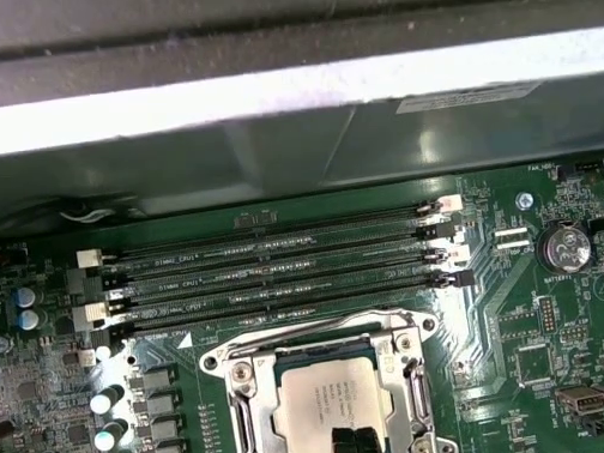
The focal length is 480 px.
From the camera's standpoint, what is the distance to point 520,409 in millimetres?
202

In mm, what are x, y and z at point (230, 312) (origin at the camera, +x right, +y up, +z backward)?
(-30, -36, -198)

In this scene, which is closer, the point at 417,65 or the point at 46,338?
the point at 417,65

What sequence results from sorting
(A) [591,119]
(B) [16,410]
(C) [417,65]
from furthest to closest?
(B) [16,410], (A) [591,119], (C) [417,65]

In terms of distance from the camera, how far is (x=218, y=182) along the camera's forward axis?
0.559ft

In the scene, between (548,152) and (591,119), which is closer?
(591,119)

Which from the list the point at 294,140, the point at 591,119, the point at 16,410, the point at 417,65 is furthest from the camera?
the point at 16,410

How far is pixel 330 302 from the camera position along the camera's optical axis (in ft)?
0.655

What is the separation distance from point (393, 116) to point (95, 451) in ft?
0.587

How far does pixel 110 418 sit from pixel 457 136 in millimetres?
173

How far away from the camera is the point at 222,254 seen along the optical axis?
0.199 metres

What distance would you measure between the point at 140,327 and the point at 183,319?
0.018 m

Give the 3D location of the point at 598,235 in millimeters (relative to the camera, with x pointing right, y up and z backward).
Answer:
(134, -4, -209)

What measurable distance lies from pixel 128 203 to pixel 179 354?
65 mm

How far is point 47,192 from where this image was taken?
0.149 meters

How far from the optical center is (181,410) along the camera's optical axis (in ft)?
0.640

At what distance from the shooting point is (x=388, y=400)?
193 millimetres

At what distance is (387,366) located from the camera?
0.193m

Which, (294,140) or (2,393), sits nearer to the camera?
(294,140)

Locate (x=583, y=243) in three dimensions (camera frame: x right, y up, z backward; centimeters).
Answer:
(12.3, -0.8, -20.2)

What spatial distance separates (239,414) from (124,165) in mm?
114

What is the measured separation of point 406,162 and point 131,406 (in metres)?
0.148

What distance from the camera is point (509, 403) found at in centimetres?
20.2
